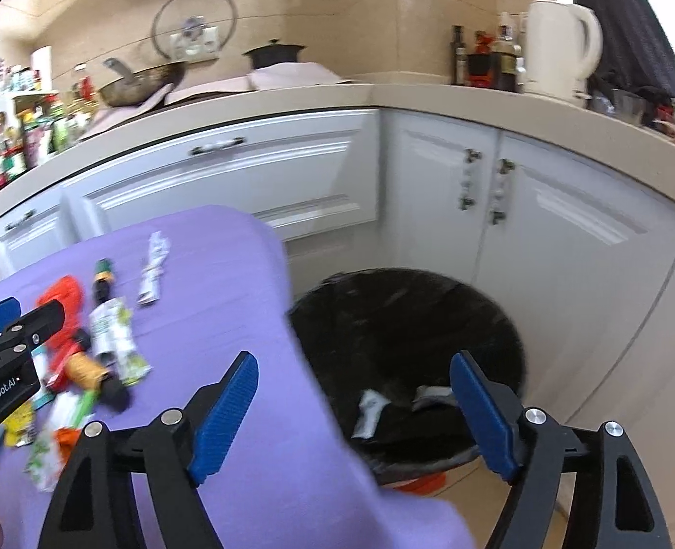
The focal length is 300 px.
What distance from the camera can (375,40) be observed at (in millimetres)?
765

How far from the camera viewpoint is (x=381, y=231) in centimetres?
89.4

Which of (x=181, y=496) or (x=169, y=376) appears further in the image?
(x=169, y=376)

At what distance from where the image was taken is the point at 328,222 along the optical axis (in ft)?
2.570

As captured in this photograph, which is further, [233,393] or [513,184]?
[513,184]

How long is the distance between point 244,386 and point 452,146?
57.6cm

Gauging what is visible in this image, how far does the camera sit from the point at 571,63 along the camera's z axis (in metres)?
0.345

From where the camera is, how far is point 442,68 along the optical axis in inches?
29.63

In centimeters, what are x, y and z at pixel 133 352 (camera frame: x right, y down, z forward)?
(-15.4, 5.7, 18.3)

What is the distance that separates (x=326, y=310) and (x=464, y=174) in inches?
13.48

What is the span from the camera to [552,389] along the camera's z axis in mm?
425

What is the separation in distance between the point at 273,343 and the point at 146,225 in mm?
349

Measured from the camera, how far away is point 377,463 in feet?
0.635

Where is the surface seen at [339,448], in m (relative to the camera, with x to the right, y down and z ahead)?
(0.000, 0.092, 0.141)

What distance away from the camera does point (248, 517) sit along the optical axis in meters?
0.104

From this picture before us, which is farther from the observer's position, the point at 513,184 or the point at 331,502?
the point at 513,184

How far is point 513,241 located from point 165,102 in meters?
0.810

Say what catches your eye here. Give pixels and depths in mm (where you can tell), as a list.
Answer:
- white cabinet doors (572, 237): 341 mm
- white kettle (558, 46)
- pan (144, 85): 585 mm
- white scrap (370, 414): 393 mm
- black-lined trash bin (403, 314): 420 mm
